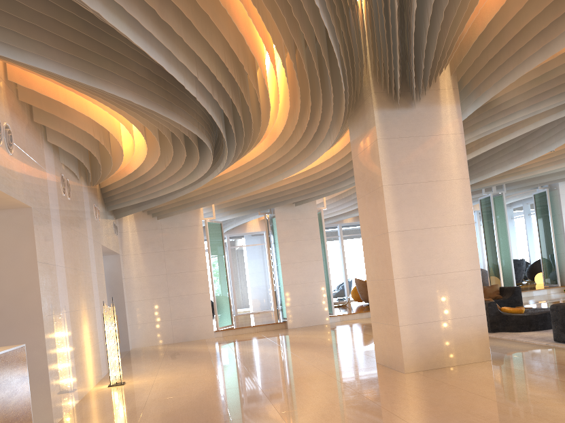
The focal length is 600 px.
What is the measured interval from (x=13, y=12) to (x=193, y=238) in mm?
12498

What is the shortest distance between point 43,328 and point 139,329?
9871 millimetres

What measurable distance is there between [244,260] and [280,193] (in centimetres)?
894

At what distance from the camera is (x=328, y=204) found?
20.2 meters

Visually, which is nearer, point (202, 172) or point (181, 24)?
point (181, 24)

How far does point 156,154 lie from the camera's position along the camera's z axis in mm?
11246

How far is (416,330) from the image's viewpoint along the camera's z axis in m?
7.81

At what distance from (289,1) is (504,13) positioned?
2.68 m

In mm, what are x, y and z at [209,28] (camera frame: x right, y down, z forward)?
(-708, -1768, 6067)

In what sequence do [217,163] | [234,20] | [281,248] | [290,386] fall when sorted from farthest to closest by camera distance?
[281,248] → [217,163] → [290,386] → [234,20]

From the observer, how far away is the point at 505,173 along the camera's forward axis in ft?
55.6

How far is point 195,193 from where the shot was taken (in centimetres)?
1521

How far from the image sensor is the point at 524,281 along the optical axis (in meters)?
24.0

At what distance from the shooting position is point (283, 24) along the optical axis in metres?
6.47

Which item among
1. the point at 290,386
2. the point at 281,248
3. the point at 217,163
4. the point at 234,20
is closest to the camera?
the point at 234,20

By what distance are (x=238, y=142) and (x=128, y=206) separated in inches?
228

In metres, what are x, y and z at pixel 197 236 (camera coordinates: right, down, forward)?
(-2.42, 0.73, 17.35)

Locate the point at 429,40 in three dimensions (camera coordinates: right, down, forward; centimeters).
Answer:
(166, -193, 693)

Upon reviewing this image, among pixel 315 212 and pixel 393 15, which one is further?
pixel 315 212

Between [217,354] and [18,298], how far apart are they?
6040 millimetres

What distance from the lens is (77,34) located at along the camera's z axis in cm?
574

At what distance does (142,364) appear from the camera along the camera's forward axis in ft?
41.0

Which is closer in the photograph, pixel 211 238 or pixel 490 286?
pixel 490 286
